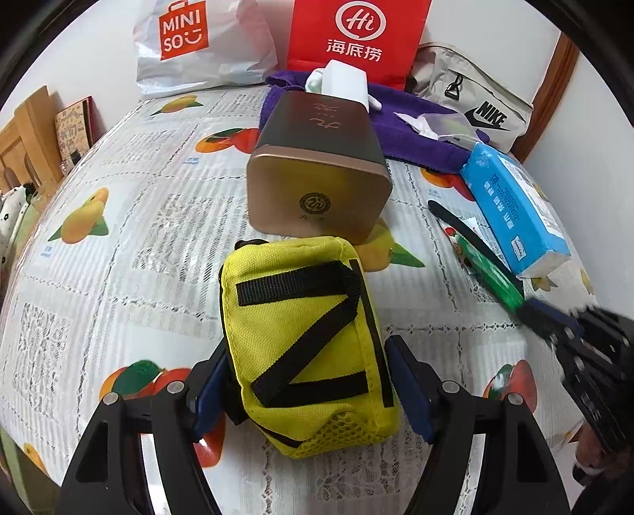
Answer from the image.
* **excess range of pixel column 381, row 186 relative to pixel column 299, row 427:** 4.1 cm
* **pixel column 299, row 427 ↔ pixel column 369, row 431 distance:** 3.1 cm
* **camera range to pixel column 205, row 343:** 11.7 cm
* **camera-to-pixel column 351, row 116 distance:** 14.9 cm
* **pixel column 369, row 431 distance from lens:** 8.8 cm
